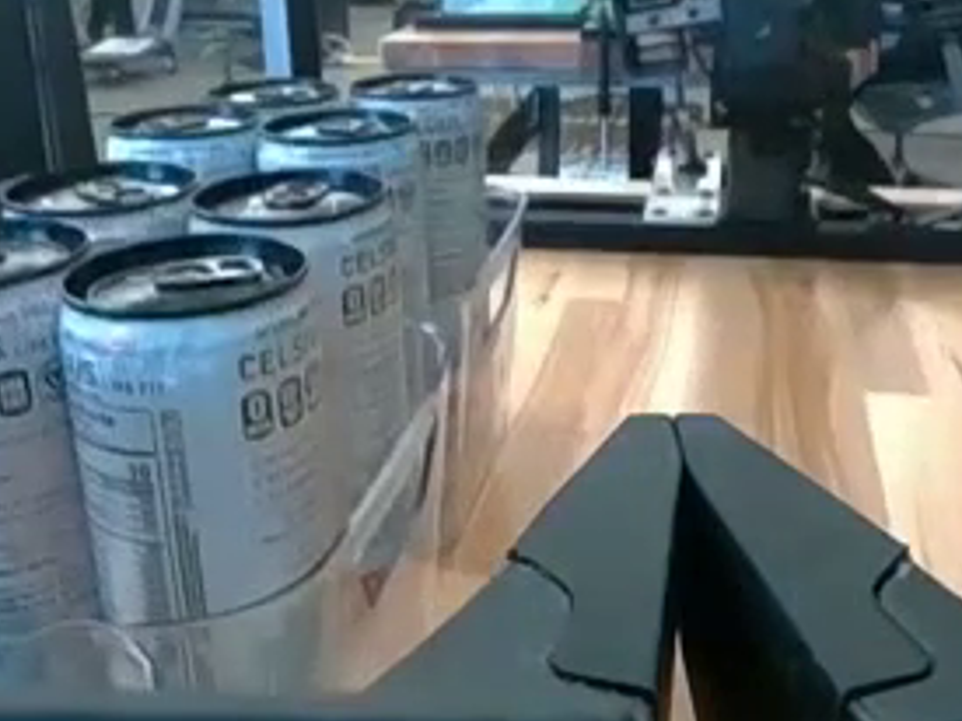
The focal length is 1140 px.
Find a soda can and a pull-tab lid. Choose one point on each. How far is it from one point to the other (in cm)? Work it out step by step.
Soda can: pixel (120, 197), depth ≈ 31.7 cm
Pull-tab lid: pixel (173, 278), depth ≈ 25.7 cm
Difference in the image plane ≈ 4.3 cm
Depth difference = 31.7 - 25.7 = 6.0 cm
Total distance = √(difference in the image plane² + depth difference²) = √(4.3² + 6.0²) = 7.4 cm
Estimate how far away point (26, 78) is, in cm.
247.6
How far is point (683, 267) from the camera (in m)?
0.72
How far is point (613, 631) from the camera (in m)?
0.06
